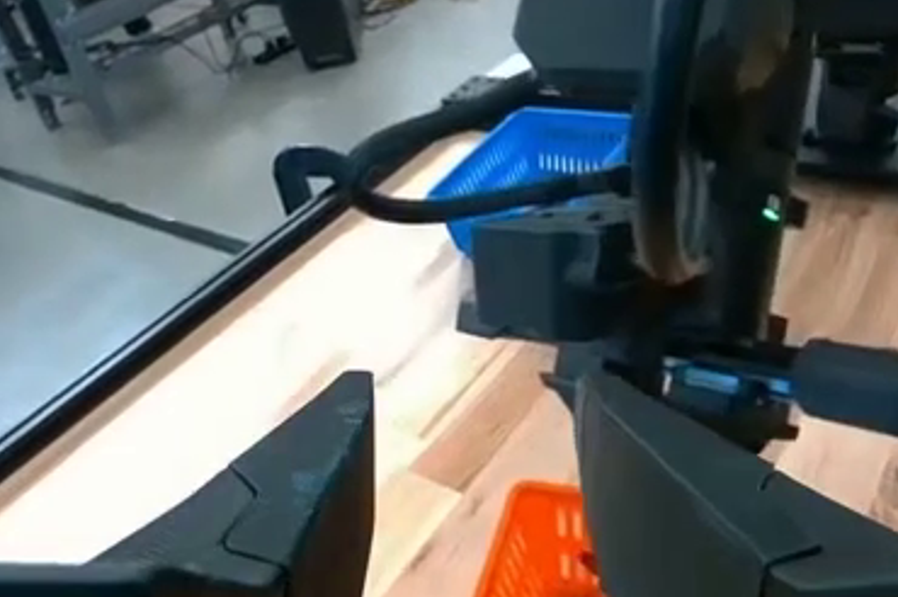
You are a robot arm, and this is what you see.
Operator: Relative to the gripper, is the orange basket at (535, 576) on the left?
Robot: Nope.
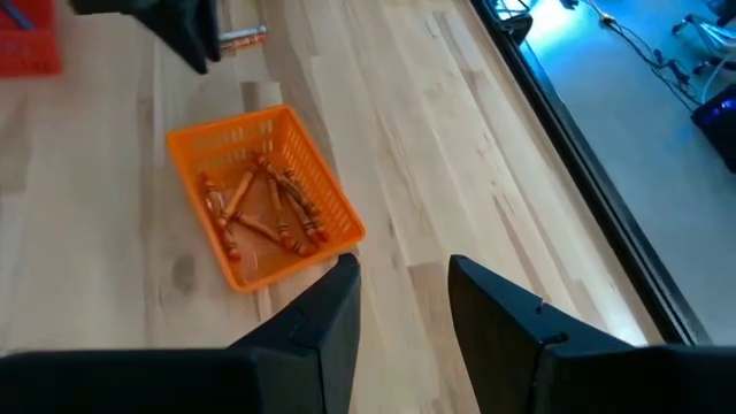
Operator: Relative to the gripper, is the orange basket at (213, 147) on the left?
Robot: Yep.
